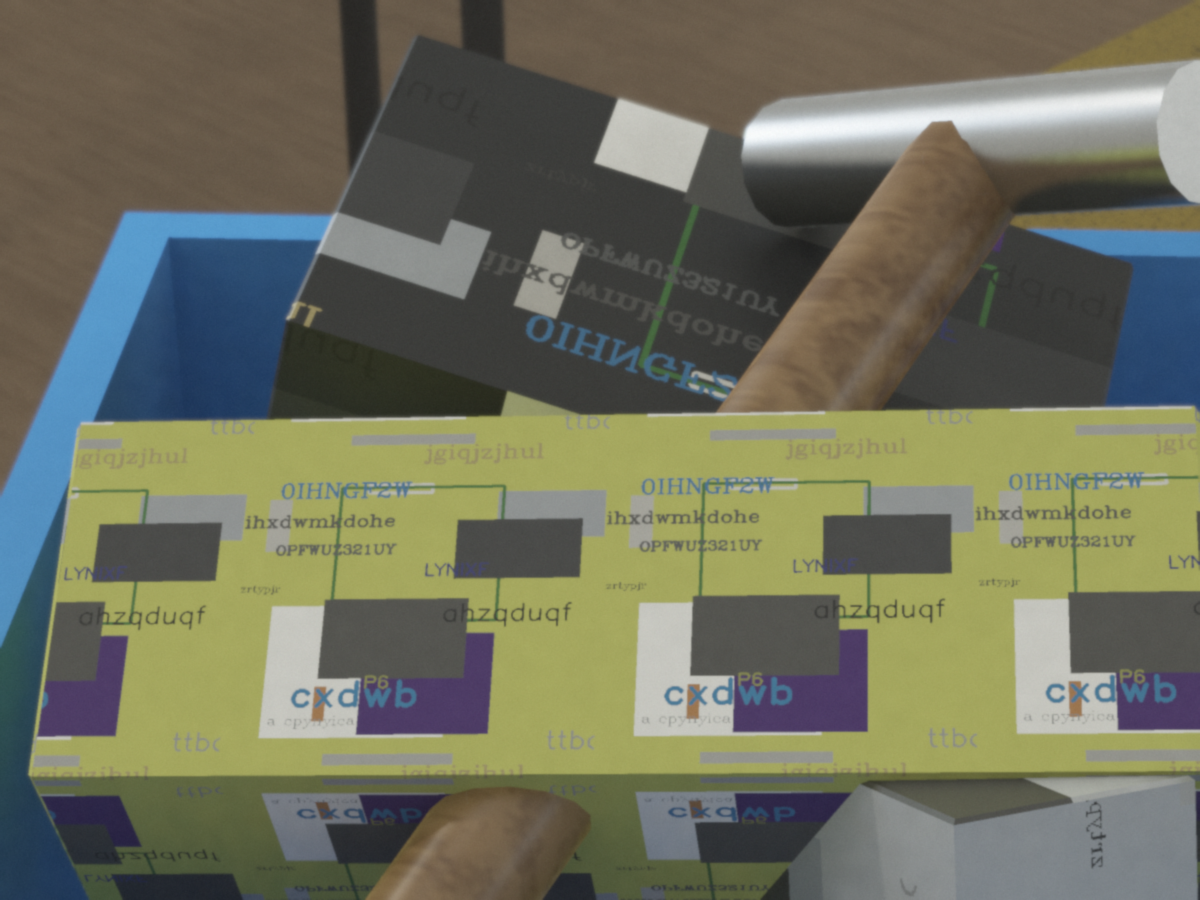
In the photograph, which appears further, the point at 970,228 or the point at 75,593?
the point at 970,228

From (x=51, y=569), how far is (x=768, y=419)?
6.50 inches

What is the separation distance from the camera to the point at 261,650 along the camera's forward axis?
644 mm

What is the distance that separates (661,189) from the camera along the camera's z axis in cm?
76.4

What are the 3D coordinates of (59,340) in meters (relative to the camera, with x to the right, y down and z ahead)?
(-0.399, -0.081, 2.700)

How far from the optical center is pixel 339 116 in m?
3.036

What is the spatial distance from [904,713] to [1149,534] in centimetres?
5.5

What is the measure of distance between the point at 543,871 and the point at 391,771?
31 millimetres

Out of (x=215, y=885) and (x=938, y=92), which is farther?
(x=938, y=92)

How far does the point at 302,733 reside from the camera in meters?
0.635

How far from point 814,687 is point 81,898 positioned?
0.700 ft

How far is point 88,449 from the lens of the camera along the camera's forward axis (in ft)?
2.200

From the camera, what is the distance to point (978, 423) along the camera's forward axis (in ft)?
2.152

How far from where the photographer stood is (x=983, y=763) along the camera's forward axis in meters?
0.619

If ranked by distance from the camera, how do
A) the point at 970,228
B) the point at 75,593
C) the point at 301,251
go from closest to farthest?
the point at 75,593 < the point at 970,228 < the point at 301,251

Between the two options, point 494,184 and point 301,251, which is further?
point 301,251

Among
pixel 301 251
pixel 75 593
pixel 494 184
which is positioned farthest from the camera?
pixel 301 251

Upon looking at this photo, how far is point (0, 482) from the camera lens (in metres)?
2.520

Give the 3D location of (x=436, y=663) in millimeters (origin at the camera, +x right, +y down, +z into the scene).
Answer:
(-29, 37, 640)

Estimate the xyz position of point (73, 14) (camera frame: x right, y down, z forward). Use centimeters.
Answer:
(-46.5, -38.5, 323.5)

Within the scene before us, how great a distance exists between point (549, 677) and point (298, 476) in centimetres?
6.4

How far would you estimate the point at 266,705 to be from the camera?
2.094 ft

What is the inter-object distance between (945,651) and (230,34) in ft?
8.585
